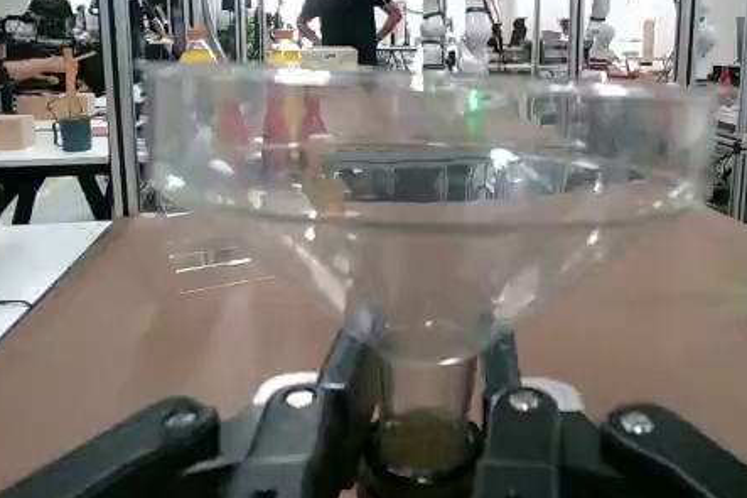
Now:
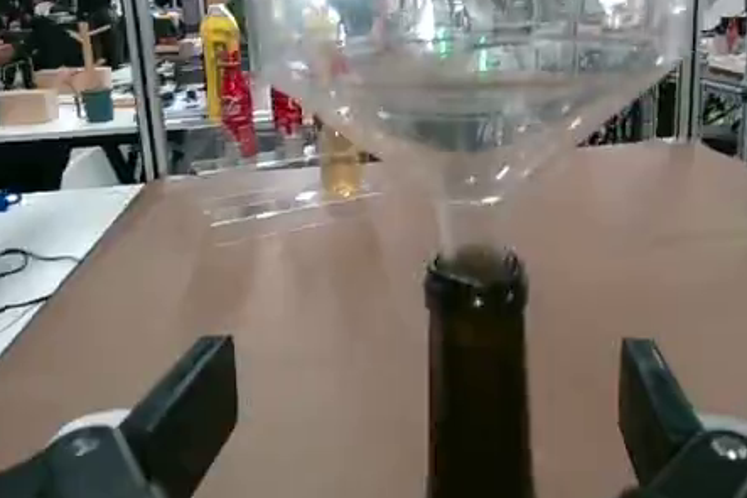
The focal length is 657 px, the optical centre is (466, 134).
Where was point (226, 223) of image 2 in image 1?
[193, 270]
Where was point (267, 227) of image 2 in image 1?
[236, 274]
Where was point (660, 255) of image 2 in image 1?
[647, 322]
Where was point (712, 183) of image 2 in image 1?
[703, 242]
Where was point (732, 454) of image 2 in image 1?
on the gripper
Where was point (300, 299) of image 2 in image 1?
[262, 359]
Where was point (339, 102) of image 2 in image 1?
moved
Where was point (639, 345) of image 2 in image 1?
on the gripper
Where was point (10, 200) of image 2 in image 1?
out of view
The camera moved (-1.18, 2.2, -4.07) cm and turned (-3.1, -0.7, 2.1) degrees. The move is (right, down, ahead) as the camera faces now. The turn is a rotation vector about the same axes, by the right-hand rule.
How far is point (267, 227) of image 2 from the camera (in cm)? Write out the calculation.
Same point in image 1: (236, 274)
Lens distortion: small
With the camera's turn undone = (236, 274) rotated by (3.1, 0.7, -2.1) degrees = (252, 245)
Disparity in y = 245 - 227 = 18 px
Pixels from centre = 245 - 134 = 111 px
Depth = (focal length * move down - pixels from centre * move ahead) / disparity = (657 * 2.2 - 111 * (-4.07)) / 18 = (1445.4 - (-451.77)) / 18 = 1897.17 / 18 = 105.4 cm
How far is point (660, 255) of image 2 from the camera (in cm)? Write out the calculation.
Same point in image 1: (647, 322)
Lens distortion: small
With the camera's turn undone = (647, 322) rotated by (3.1, 0.7, -2.1) degrees = (659, 278)
Disparity in y = 278 - 255 = 23 px
Pixels from centre = 278 - 134 = 144 px
Depth = (focal length * move down - pixels from centre * move ahead) / disparity = (657 * 2.2 - 144 * (-4.07)) / 23 = (1445.4 - (-586.08)) / 23 = 2031.48 / 23 = 88.3 cm
